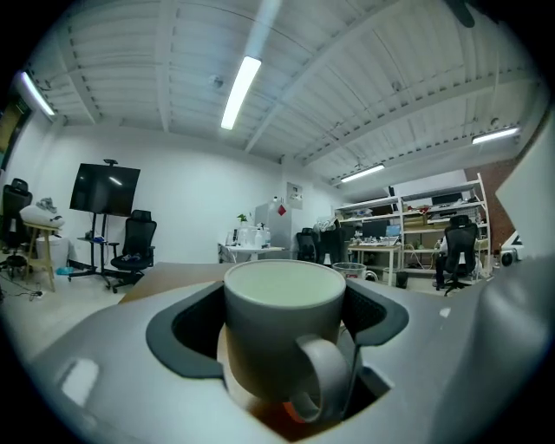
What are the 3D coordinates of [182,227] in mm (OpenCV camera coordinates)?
(-1654, 140, 1941)

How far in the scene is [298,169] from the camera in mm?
3380

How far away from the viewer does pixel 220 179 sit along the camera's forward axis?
239.2 cm

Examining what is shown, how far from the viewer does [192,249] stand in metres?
1.995

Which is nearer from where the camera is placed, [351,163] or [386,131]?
[386,131]

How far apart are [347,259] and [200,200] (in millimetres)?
2651

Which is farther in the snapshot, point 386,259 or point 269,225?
point 386,259

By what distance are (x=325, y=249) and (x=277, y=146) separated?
255.6cm

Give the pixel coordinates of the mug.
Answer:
(272, 295)

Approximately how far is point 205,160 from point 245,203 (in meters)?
1.177

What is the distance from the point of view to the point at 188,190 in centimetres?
204.6

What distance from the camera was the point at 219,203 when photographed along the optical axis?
234.3 cm

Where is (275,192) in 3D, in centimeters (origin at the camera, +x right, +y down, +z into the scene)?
(-9.5, -62.5, 302.8)

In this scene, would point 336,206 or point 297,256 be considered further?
point 336,206

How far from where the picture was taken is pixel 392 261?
5.813 feet

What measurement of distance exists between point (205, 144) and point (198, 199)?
1.204 meters

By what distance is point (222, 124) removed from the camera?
1651 mm

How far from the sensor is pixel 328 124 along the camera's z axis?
2085 mm
